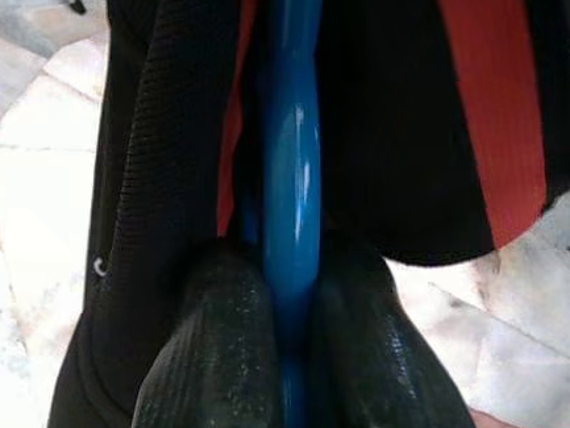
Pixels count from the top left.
In this image, the depth of the spot at 200,42 is roughly 7.8 cm.
The spot at 26,369 is at a depth of 77.7 cm.
From the lens, the spot at 483,73 is about 8.8 cm away.
Measured from the camera, the farther of the spot at 188,20 and the spot at 507,216 is the spot at 507,216.
